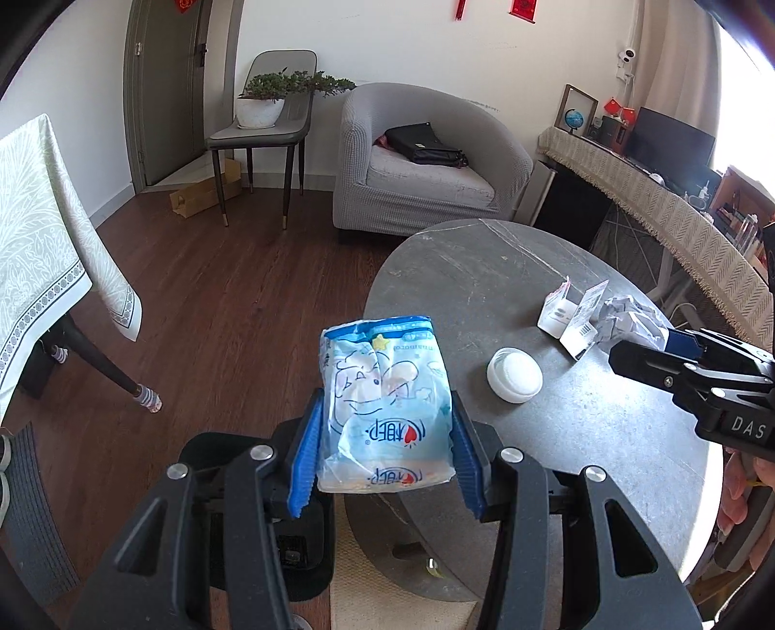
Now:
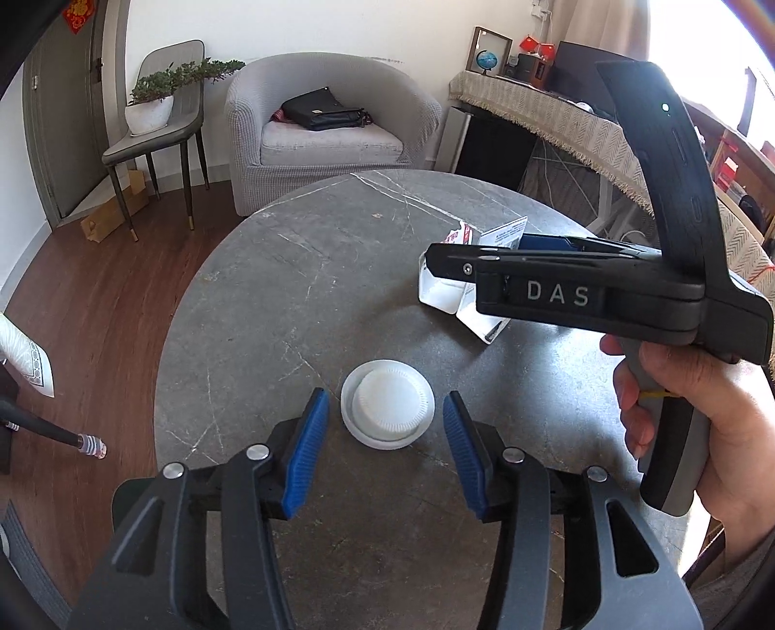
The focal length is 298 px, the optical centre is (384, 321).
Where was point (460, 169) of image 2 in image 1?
[541, 223]
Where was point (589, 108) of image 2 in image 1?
[661, 180]
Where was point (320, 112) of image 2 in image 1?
[423, 146]
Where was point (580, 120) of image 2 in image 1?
[652, 191]
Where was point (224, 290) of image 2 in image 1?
[407, 284]
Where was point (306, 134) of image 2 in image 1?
[409, 165]
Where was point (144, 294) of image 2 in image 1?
[229, 276]
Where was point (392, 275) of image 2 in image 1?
[519, 303]
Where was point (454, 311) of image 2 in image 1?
[558, 337]
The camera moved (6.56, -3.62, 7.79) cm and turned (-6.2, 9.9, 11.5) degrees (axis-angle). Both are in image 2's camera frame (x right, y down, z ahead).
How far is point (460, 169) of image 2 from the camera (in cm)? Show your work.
Same point in image 1: (541, 223)
Lens distortion: too large to triangulate
Estimated depth ≈ 137.3 cm
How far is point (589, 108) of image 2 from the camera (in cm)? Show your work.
Same point in image 1: (661, 180)
Lens distortion: too large to triangulate
Estimated depth ≈ 68.8 cm
